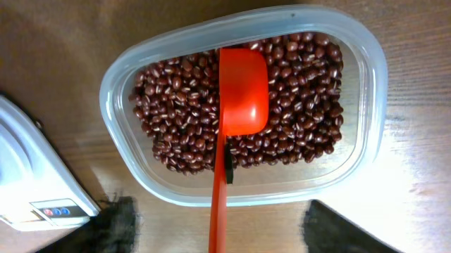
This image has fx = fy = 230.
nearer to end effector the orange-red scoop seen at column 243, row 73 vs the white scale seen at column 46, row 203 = orange-red scoop
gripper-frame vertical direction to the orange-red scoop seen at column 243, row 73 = up
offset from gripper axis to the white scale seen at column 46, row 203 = left: 22.3 cm / down: 13.5 cm
